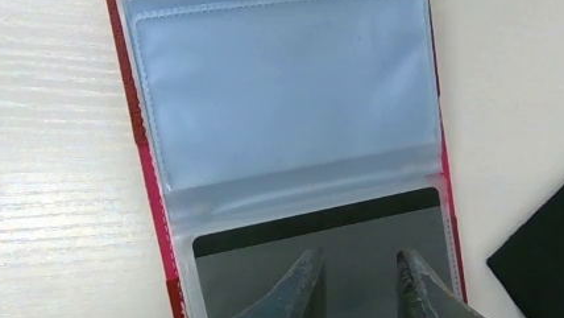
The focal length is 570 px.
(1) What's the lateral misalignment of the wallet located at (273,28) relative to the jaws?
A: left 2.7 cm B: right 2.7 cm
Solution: A
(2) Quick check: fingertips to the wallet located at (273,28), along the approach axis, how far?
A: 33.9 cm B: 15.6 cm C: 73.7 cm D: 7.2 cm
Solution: D
